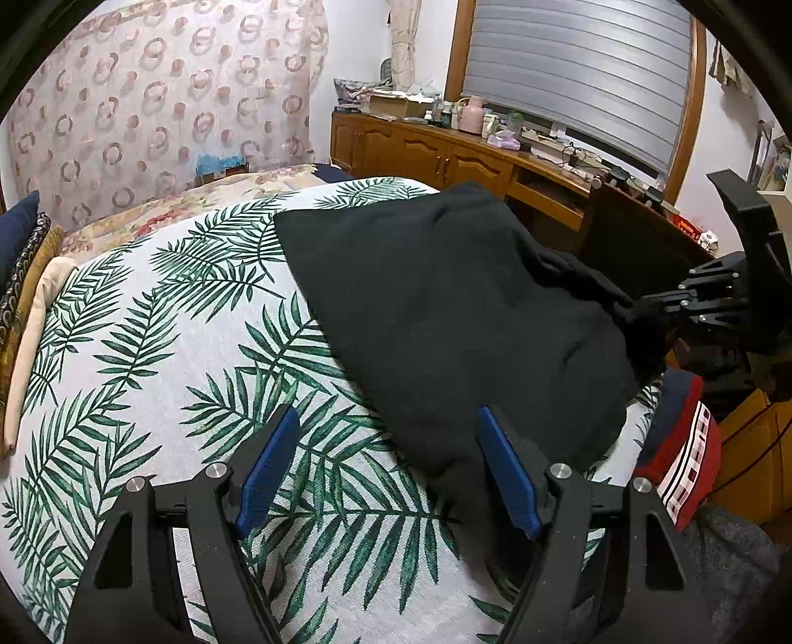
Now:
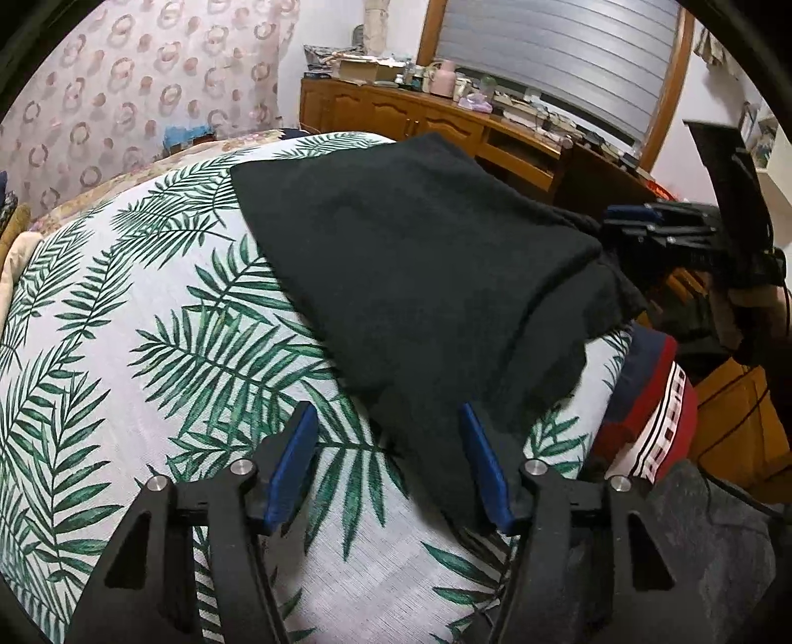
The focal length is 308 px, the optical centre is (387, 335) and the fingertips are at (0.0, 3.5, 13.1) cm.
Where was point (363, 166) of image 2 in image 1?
[404, 219]
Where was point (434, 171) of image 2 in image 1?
[472, 226]
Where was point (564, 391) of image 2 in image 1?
[598, 454]
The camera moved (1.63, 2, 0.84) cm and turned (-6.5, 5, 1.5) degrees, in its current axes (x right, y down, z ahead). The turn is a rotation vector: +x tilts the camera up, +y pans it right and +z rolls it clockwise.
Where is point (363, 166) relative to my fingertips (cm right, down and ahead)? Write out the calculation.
Match in image 1: (404, 219)
Lens distortion: too large to triangulate
Depth by eye ≈ 24.1 cm
Right of the camera ≈ -2.1 cm
Down from the camera ≈ -14.9 cm
From the fingertips = (right, down, depth) − fingertips = (-2.1, -14.9, 24.1) − (0.0, 3.5, 13.1) = (-2.1, -18.4, 11.0) cm
Is that point where the fingertips would close? no
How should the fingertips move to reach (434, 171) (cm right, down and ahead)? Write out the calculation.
Match in image 1: (472, 226)
Lens distortion: too large to triangulate
Depth by eye ≈ 23.3 cm
Right of the camera ≈ 4.0 cm
Down from the camera ≈ -14.0 cm
From the fingertips = (right, down, depth) − fingertips = (4.0, -14.0, 23.3) − (0.0, 3.5, 13.1) = (4.0, -17.5, 10.2) cm
Is that point where the fingertips would close? no
